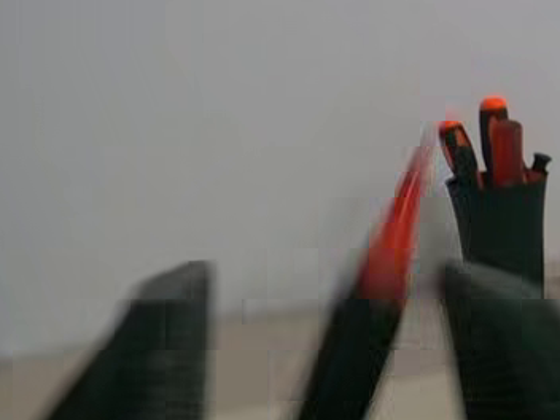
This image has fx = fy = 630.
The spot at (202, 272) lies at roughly 9.5 centimeters from the camera.
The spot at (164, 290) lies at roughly 8.6 centimeters from the camera.
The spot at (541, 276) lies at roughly 56.0 centimeters from the camera.
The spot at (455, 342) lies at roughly 9.0 centimeters from the camera.
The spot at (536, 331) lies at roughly 7.5 centimeters from the camera.
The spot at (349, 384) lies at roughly 9.5 centimeters from the camera.
